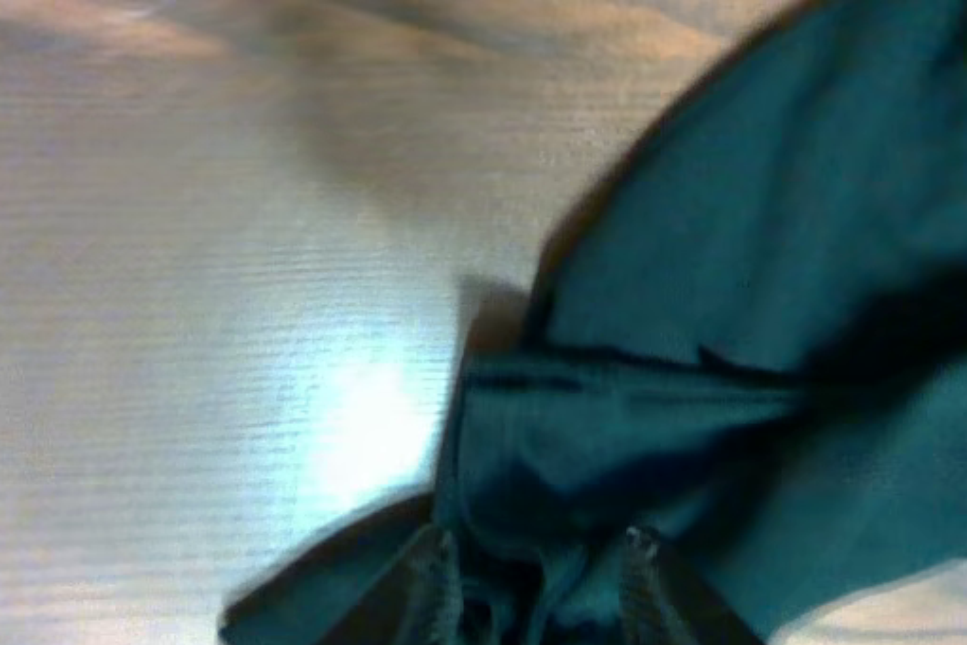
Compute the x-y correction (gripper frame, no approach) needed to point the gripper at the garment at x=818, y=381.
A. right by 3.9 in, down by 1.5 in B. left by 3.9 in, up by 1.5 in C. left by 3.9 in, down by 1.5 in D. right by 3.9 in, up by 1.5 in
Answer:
A. right by 3.9 in, down by 1.5 in
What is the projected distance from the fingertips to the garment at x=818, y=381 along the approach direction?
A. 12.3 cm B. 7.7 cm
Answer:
A. 12.3 cm
